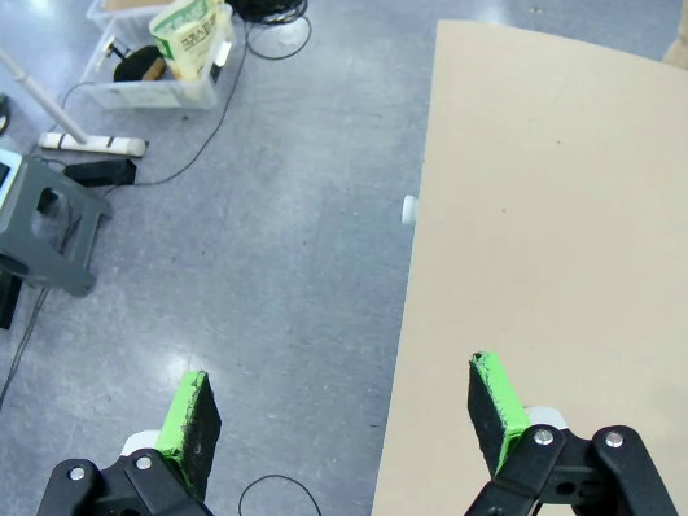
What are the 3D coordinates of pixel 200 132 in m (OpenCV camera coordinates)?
(-0.509, -0.437, 1.564)

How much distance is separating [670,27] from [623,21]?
25.1cm

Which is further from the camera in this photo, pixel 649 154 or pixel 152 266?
pixel 152 266

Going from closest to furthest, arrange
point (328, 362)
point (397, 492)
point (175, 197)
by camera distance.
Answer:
point (397, 492)
point (328, 362)
point (175, 197)

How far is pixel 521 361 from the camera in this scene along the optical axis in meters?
0.361

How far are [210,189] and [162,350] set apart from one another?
538 mm

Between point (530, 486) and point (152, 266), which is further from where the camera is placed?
point (152, 266)

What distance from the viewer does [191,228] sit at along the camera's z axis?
146.0 cm

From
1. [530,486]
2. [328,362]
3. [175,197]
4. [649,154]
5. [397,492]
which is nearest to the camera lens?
[530,486]

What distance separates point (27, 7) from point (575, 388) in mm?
3103

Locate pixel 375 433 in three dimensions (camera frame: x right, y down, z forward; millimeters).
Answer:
(81, 476, 1212)

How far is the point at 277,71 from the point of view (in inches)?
62.71

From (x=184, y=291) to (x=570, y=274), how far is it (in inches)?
48.90

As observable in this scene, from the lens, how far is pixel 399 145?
56.89 inches

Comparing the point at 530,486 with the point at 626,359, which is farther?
the point at 626,359

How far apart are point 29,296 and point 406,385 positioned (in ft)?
5.491

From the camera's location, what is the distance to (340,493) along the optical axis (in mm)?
1174

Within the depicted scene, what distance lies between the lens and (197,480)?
10.6cm

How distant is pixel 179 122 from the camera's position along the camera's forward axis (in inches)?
62.59

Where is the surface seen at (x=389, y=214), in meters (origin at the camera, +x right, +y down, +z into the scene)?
(0.134, -0.129, 1.385)

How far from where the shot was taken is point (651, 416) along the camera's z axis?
33.2 cm

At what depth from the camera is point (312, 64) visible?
1584 mm

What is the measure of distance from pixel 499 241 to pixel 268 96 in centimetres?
135.6
